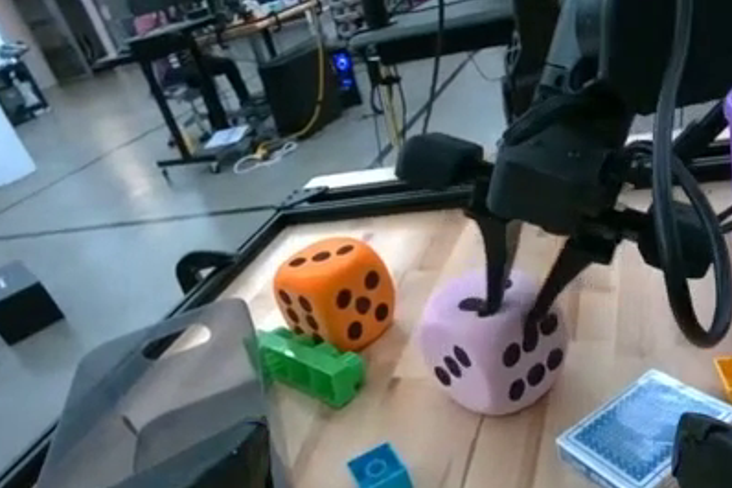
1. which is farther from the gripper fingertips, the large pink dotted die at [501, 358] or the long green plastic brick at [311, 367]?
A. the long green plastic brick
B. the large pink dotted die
A
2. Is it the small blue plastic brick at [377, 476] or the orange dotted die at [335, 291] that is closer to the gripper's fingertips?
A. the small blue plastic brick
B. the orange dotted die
A
